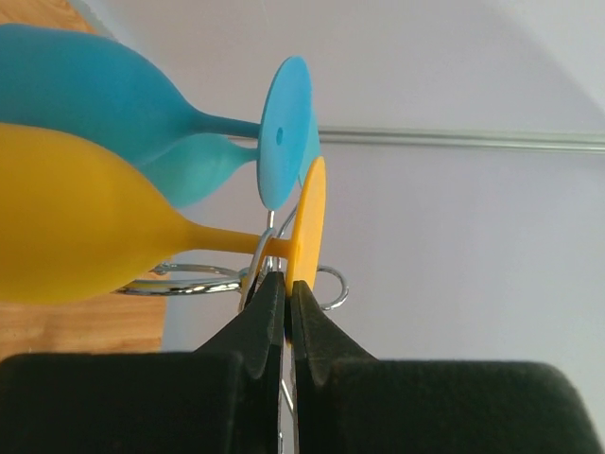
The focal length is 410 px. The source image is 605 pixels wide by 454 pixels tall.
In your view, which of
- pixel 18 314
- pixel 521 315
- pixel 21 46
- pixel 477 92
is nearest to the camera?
pixel 21 46

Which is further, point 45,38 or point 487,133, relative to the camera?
point 487,133

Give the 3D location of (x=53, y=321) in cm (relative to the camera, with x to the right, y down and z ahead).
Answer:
(-31.9, 12.0, 50.5)

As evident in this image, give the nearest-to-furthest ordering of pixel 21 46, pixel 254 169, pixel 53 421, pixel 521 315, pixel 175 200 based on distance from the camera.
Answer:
pixel 53 421 → pixel 21 46 → pixel 175 200 → pixel 521 315 → pixel 254 169

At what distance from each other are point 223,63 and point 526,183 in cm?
64.7

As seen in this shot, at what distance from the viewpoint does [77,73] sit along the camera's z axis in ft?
0.666

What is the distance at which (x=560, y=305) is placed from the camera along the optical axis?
80.8cm

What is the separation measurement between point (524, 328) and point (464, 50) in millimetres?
538

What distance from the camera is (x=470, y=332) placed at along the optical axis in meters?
0.820

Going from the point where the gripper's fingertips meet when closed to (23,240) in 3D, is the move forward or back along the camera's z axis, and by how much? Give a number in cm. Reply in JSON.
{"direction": "back", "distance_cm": 1.8}

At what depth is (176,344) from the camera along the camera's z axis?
33.46 inches

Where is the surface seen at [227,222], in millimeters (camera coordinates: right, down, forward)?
(-171, -9, 919)

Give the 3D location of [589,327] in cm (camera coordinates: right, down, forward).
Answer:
(55.1, 19.4, 79.5)

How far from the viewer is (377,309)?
0.849 m

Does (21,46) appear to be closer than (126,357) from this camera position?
No

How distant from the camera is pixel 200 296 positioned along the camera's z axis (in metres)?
0.904

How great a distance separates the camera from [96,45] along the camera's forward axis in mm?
216

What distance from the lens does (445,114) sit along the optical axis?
0.810 meters

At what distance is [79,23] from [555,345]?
0.966 m

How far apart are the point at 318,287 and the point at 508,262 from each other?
38.8 cm

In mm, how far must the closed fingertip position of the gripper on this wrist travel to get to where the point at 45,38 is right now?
194

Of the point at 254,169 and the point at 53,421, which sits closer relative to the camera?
the point at 53,421

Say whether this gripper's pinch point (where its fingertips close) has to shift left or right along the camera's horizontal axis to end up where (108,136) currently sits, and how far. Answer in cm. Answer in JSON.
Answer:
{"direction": "left", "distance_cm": 9.4}

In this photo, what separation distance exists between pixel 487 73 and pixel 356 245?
1.314 ft

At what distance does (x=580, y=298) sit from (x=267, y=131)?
85.3 centimetres

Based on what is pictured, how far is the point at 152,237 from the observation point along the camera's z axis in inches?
6.01

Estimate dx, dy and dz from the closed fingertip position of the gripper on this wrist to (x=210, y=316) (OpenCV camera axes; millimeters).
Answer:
(-195, 174, 728)
